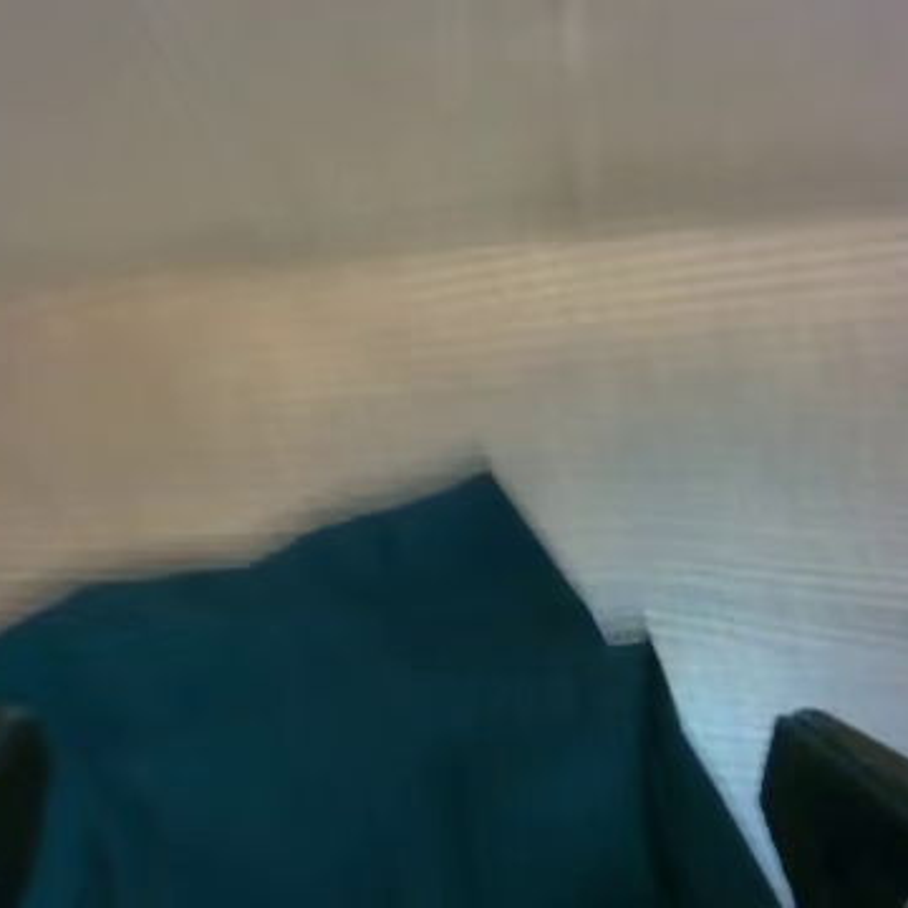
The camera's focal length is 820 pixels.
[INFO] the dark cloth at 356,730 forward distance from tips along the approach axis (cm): 13.8
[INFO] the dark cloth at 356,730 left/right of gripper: left
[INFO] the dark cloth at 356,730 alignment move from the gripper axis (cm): left 1.7 / down 12.7
